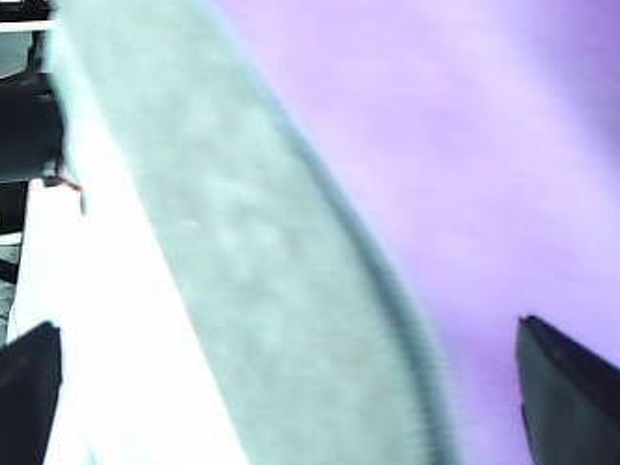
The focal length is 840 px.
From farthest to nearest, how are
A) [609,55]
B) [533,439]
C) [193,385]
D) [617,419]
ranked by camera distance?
[193,385]
[609,55]
[533,439]
[617,419]

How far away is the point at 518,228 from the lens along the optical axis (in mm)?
170

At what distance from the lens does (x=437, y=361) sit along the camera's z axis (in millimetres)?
193

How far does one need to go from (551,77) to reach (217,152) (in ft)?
0.592

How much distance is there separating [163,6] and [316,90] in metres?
0.136

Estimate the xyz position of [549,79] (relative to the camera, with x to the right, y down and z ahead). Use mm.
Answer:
(43, -27, 151)

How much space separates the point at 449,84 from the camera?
0.179 meters

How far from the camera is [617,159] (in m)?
0.146

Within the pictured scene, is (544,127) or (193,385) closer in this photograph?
(544,127)

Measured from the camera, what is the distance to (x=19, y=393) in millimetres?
108

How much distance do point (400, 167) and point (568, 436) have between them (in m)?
0.102

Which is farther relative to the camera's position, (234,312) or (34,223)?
(34,223)

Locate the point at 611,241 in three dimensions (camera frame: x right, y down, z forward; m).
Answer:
(0.052, 0.001, 0.147)

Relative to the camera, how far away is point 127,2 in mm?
374

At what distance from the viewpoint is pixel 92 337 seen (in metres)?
0.523

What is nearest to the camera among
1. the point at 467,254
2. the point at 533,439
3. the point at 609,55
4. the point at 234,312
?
the point at 533,439

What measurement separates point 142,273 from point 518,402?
277 millimetres

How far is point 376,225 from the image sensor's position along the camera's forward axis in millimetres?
215

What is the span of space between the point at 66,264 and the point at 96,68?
17.0 centimetres

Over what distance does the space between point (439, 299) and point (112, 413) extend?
1.151 ft

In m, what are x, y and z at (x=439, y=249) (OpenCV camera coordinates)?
(0.030, 0.004, 0.194)

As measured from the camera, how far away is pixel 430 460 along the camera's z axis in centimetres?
22.4

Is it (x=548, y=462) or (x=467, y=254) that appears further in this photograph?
(x=467, y=254)
